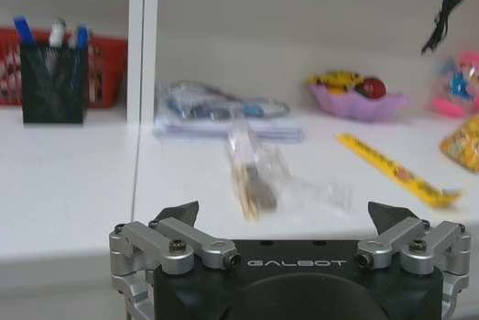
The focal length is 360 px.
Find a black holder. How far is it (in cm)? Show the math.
Location: (54, 72)
Edges: (54, 47), (54, 122)
Apparent size = 122 - 47 = 75 px
Real size: about 10.2 cm
Depth = focal length * real size / apparent size = 360 * 10.2 / 75 = 49.0 cm
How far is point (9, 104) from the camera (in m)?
0.557
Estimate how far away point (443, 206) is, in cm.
36.5
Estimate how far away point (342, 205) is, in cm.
34.3
